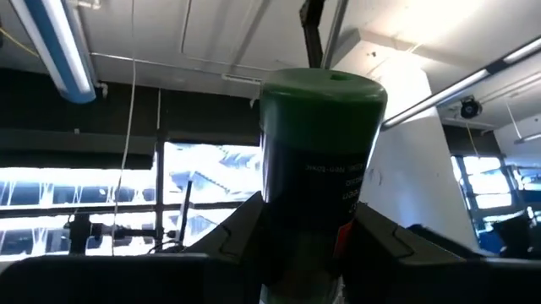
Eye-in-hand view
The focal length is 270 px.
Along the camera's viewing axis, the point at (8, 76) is 2.7 m out.
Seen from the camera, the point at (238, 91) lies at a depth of 3.5 m.
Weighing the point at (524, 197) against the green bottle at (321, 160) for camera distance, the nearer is the green bottle at (321, 160).
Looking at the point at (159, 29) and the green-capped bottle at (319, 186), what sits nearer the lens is the green-capped bottle at (319, 186).
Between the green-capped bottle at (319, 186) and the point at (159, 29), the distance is 2.9 m.
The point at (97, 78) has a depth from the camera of 3.0 m.
